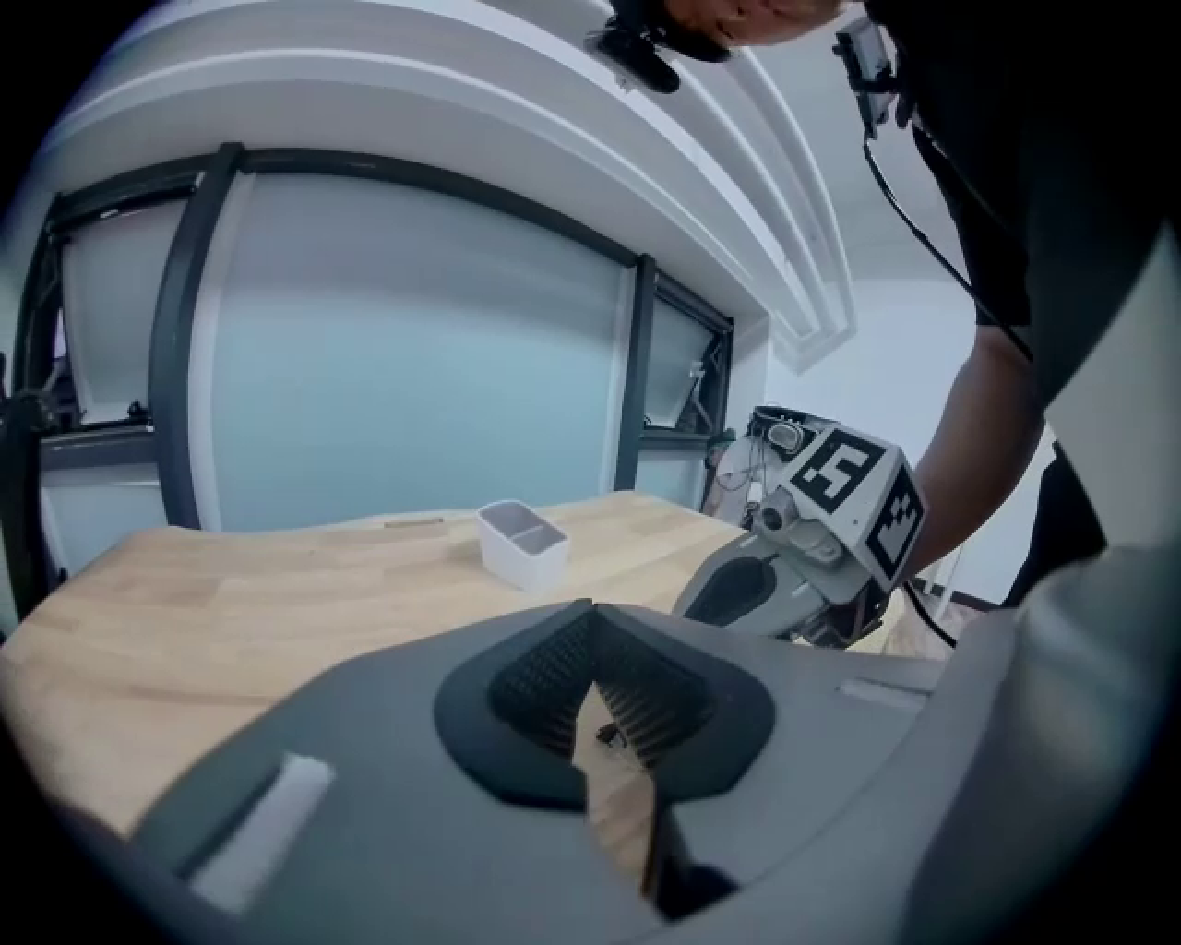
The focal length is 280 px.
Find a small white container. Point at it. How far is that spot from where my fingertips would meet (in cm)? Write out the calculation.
Where the fingertips would meet: at (608, 597), depth ≈ 11.0 cm
Small white container: at (530, 560), depth ≈ 34.9 cm
Ahead = object depth - fingertip depth = 34.9 - 11.0 = 23.9 cm
Right of the fingertips ≈ -8.5 cm
Down from the fingertips ≈ 6.6 cm
Total distance = sqrt(ahead^2 + right^2 + down^2) = sqrt(23.9^2 + (-8.5)^2 + 6.6^2) = 26.2 cm
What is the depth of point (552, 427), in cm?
116.9
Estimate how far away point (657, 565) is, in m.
0.471
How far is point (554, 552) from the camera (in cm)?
38.0
